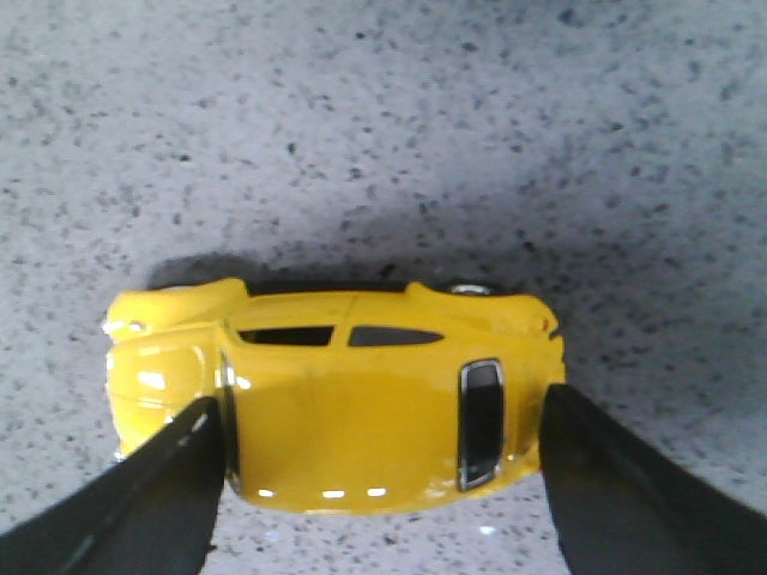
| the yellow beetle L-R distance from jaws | 0.005 m to the left. |
